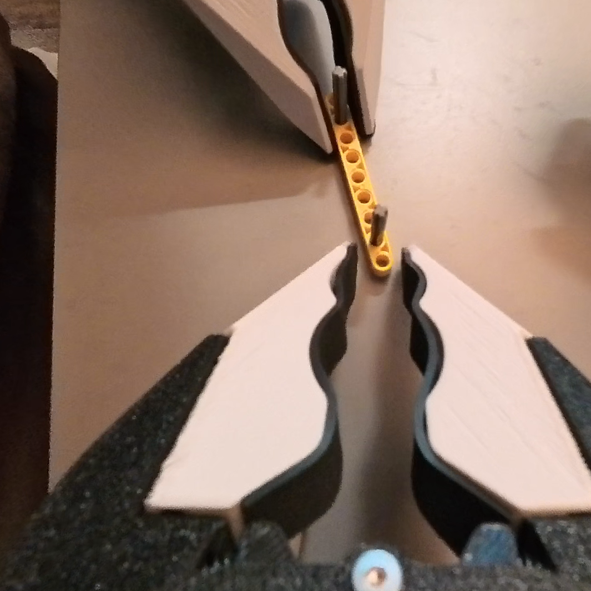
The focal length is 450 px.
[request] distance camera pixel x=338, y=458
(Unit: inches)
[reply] 2.9
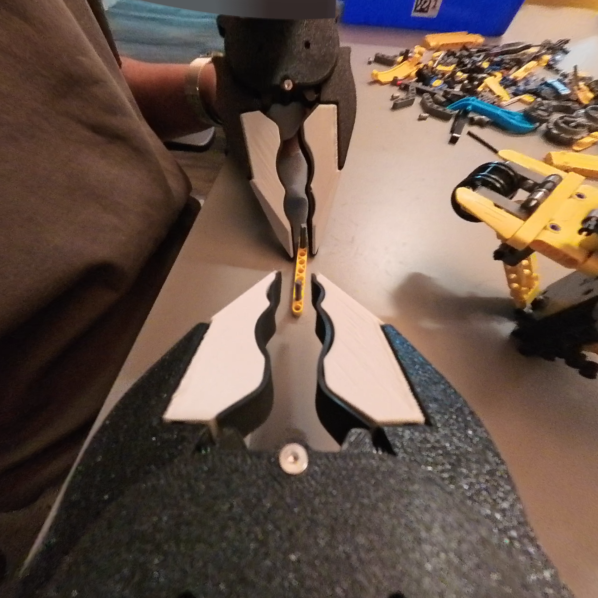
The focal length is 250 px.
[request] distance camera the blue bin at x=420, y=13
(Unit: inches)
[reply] 16.1
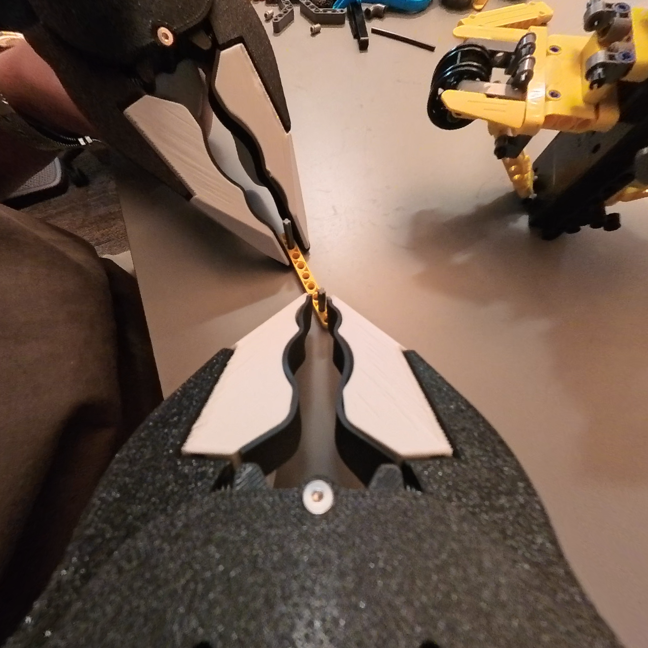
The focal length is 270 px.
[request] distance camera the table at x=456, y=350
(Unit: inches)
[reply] 6.4
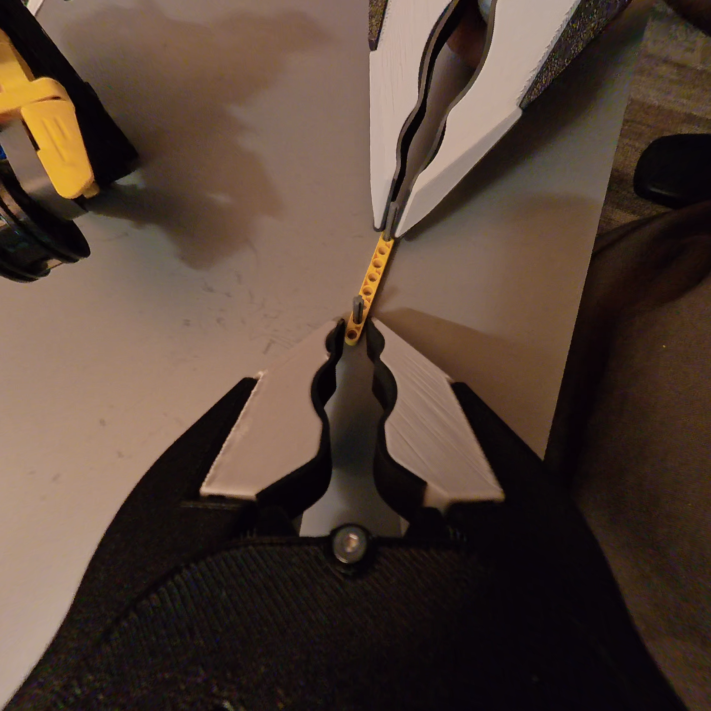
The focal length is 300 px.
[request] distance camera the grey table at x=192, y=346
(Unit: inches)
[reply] 6.0
